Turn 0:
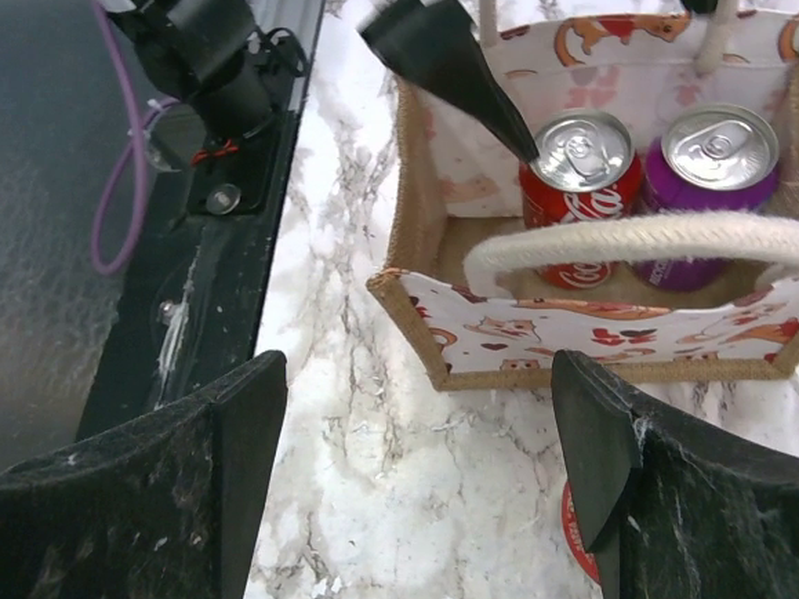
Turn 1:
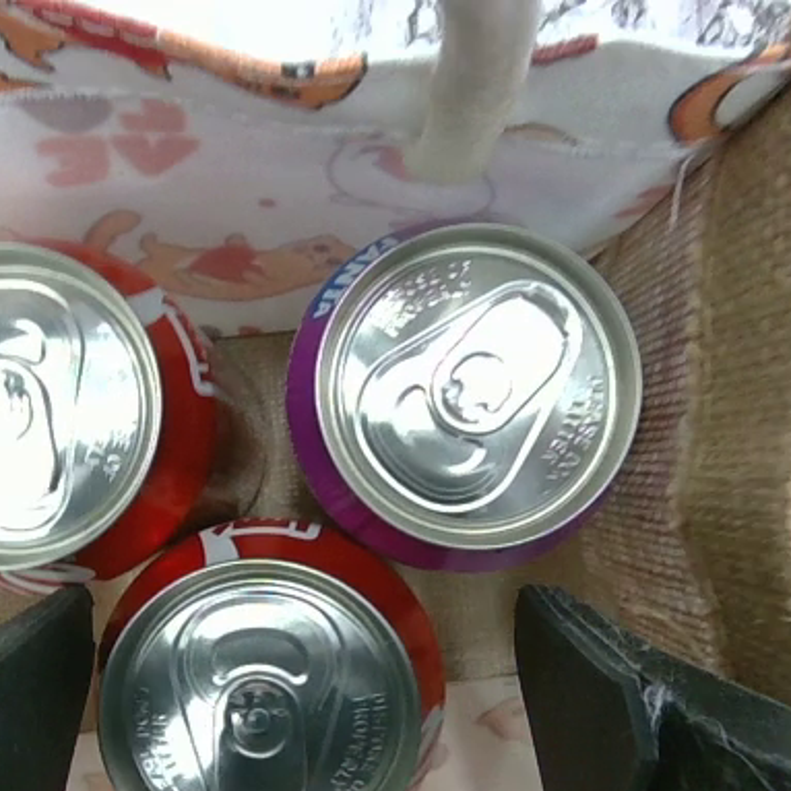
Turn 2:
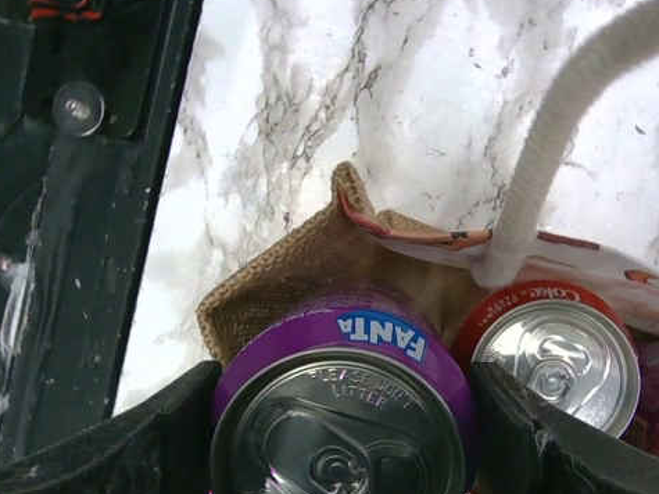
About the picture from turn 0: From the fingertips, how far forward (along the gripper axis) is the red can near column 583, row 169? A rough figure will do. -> Approximately 142 mm
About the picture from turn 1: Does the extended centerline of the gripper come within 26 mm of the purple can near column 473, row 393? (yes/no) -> No
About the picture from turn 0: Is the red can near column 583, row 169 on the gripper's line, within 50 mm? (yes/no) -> No
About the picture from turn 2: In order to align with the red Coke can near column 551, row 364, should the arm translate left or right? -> Right
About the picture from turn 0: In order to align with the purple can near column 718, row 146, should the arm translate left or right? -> Right
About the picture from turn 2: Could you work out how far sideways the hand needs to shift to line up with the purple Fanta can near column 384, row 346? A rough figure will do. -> 9 mm to the right
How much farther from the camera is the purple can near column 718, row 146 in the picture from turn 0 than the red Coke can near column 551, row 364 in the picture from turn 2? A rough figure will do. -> 96 mm
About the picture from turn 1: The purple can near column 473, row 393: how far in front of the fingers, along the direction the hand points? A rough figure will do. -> Approximately 18 mm
